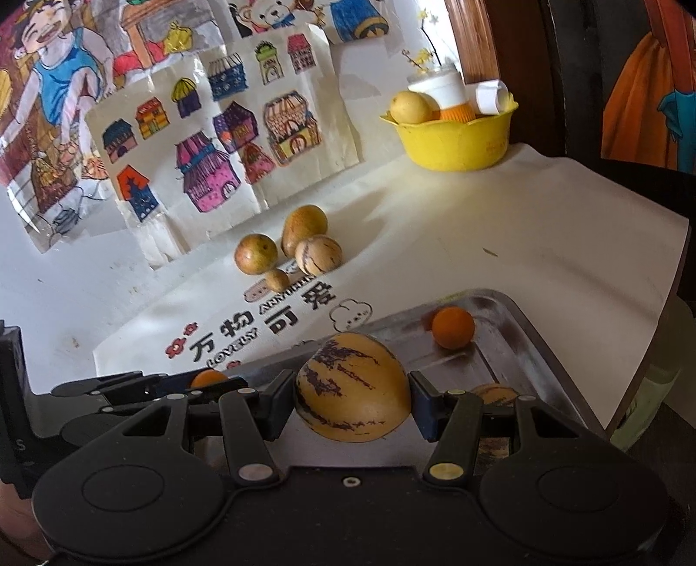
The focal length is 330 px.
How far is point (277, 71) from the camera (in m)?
0.375
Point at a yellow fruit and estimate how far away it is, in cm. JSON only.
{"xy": [351, 390], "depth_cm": 11.5}
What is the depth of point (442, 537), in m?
0.039
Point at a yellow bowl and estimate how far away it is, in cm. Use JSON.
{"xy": [438, 144], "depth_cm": 40.1}
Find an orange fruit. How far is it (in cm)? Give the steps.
Position in the image: (453, 331)
Opposite edges: (451, 349), (455, 306)
Span in the image = √((455 - 451)² + (349 - 306)²) = 43 px
Real span ≈ 3.4 cm
Distance from the camera = focal length × real span / span in the image = 330 × 3.4 / 43 = 26.1 cm
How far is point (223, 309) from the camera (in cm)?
37.7
